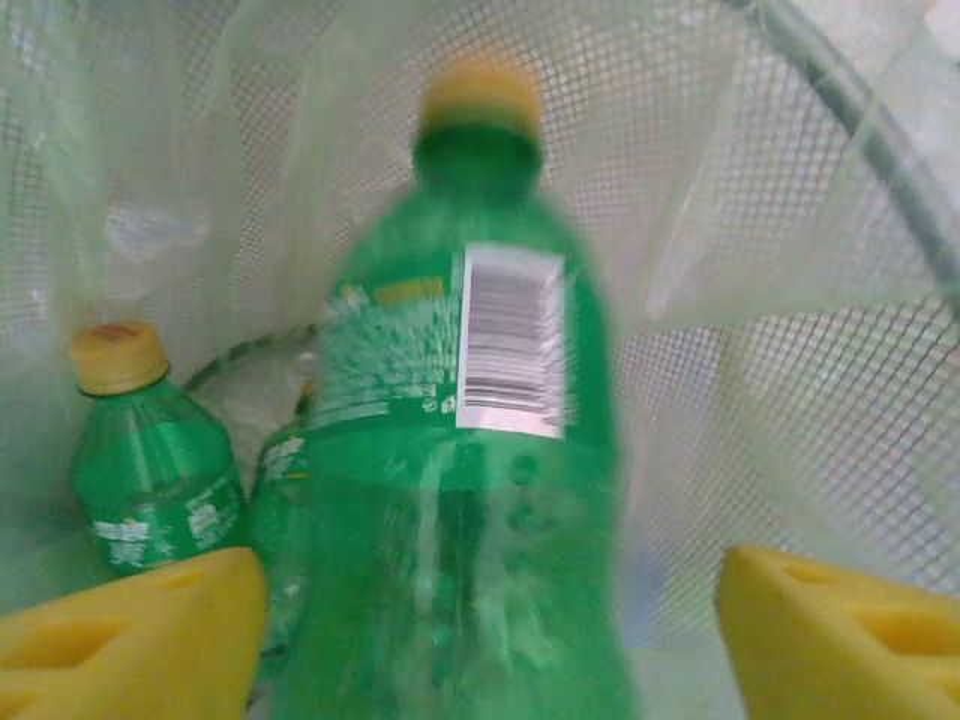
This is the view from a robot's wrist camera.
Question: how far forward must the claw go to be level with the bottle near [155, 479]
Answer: ~99 millimeters

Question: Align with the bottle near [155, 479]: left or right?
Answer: left

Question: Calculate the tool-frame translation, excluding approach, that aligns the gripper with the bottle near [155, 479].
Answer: left 118 millimeters, down 56 millimeters

